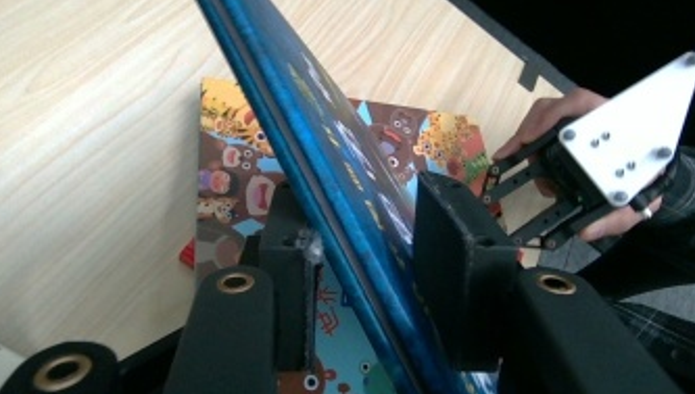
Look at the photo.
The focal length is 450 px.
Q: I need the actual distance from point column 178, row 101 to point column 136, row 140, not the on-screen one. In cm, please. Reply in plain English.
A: They're about 4.9 cm apart.
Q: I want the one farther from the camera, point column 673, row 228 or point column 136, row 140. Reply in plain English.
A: I'd go with point column 673, row 228.
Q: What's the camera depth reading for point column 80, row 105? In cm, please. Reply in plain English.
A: It's about 31.9 cm away.
